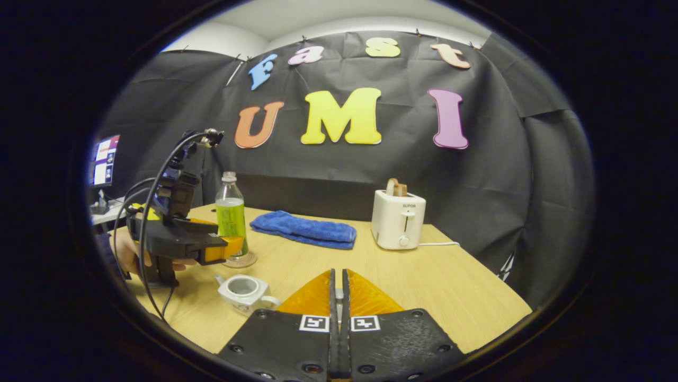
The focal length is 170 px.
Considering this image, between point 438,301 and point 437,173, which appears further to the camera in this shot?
point 437,173

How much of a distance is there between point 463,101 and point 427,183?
46.2 cm

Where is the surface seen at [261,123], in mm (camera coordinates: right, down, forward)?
(-428, -431, 764)

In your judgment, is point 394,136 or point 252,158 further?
point 252,158

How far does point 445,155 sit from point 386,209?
0.371 m

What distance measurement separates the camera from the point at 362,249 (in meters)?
0.449

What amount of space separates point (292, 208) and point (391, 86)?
78.4 centimetres

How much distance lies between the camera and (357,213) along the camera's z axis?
69.2 cm

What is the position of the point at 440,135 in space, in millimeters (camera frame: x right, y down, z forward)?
(383, -260, 531)

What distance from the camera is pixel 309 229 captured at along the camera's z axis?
49.1 centimetres

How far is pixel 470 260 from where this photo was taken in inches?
12.81

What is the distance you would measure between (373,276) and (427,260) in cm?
16.3

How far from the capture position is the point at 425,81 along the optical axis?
1.738 feet

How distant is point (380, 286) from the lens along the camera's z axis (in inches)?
10.87

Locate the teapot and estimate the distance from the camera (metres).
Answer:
(245, 288), 0.177 metres

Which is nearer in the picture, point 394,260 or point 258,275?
point 258,275

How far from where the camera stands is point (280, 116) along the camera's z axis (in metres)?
0.735

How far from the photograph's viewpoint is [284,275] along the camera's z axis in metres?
0.294
